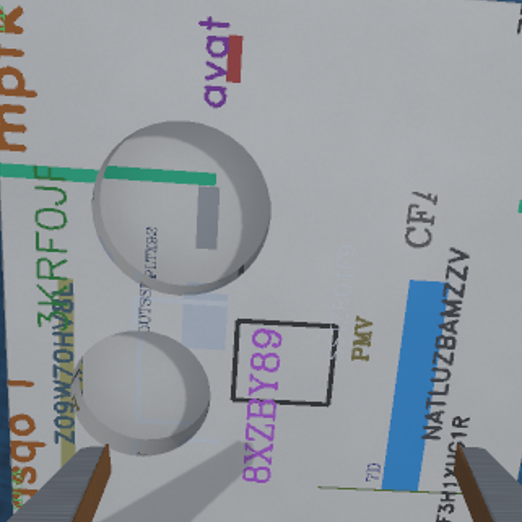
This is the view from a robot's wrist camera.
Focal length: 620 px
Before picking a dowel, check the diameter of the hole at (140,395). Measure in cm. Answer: around 4 centimeters
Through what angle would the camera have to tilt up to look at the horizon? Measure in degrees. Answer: around 74 deg
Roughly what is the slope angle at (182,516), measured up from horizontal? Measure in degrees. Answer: around 0 deg
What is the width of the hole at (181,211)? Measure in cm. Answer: around 4 centimeters
